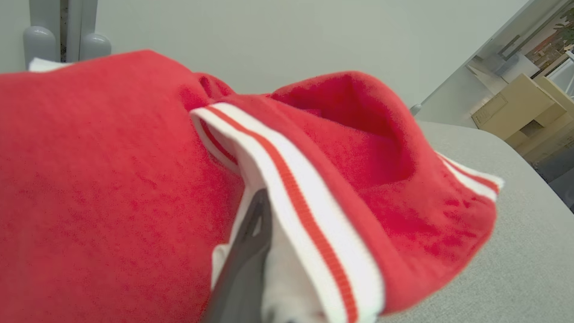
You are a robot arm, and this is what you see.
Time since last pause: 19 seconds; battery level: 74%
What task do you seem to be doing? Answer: I seem to be handling a red garment, perhaps to fold or arrange it.
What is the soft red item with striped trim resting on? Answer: It is resting on a smooth grey surface.
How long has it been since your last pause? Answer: It has been 19 seconds since my last pause.
Tell me if the spot at (511, 296) is beyond 0.1 m from the camera. Answer: Yes.
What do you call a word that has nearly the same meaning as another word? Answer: A word with nearly the same meaning as another is called a synonym.
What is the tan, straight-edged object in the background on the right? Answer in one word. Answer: Box
